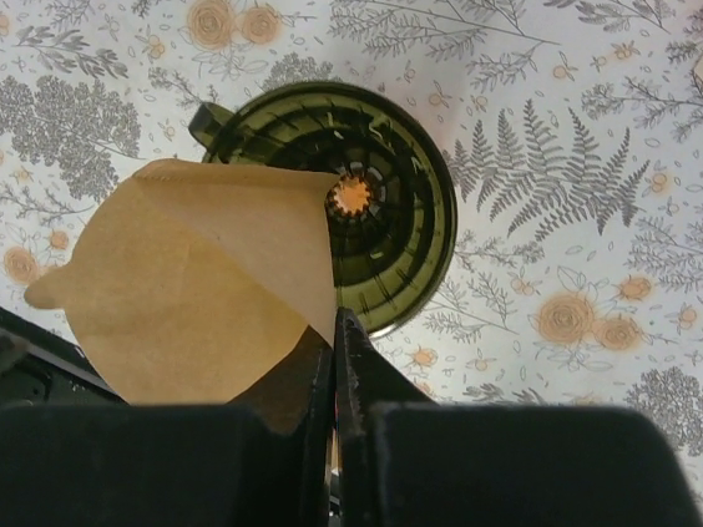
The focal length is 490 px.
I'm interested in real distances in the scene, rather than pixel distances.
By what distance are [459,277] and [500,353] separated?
7.5cm

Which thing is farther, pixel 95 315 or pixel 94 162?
pixel 94 162

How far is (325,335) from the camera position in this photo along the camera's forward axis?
0.12 meters

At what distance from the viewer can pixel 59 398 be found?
0.50m

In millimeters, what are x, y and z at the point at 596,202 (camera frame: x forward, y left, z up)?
(366, -183, 46)

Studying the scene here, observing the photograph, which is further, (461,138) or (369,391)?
(461,138)

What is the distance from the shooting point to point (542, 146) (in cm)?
36.2

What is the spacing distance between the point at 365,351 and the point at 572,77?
32.4cm

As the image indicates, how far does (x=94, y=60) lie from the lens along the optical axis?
40.0cm

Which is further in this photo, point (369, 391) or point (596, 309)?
point (596, 309)

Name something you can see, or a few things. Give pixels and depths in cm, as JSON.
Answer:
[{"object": "coffee filter", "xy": [183, 290], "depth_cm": 15.7}]

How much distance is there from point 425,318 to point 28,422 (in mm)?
392

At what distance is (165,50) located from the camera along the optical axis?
389mm

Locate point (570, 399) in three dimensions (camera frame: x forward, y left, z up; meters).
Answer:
(0.412, -0.183, -0.114)

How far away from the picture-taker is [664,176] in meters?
0.35

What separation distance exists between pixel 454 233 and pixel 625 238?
0.25 metres

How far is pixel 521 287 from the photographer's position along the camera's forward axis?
393 mm

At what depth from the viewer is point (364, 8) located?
356 millimetres
